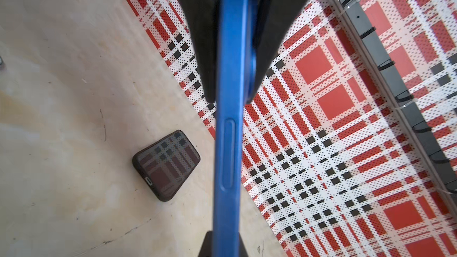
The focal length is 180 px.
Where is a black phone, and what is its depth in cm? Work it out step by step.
Location: (166, 164)
Edge pixels: (153, 143), (183, 182)
Span in pixels = √((183 − 153)² + (182 − 143)²) = 49 px
Physical span ≈ 7.4 cm
Depth = focal length × physical span ÷ span in pixels = 180 × 7.4 ÷ 49 = 27.2 cm
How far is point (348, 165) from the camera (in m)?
0.52
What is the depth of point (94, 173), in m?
0.18
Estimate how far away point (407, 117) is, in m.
0.42
